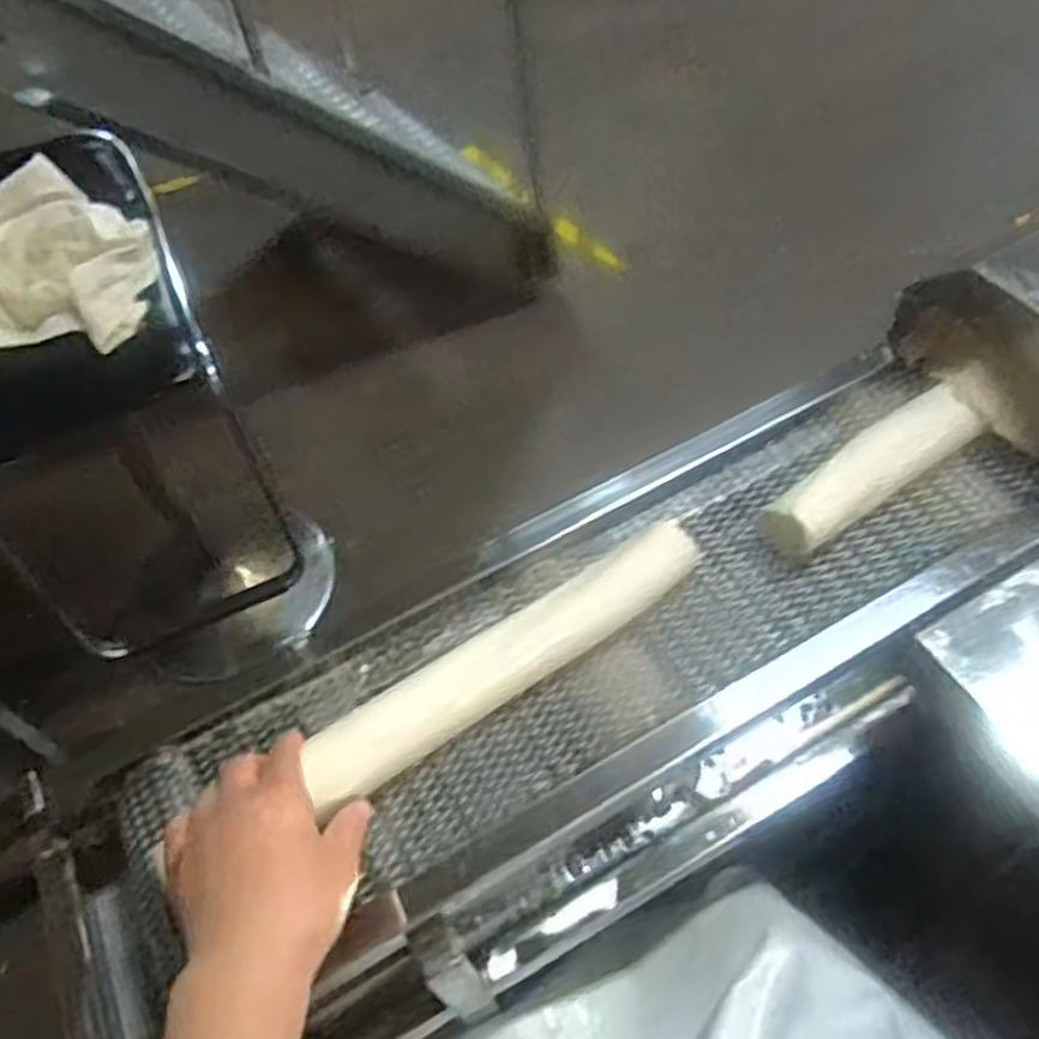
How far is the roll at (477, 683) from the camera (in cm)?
58.9
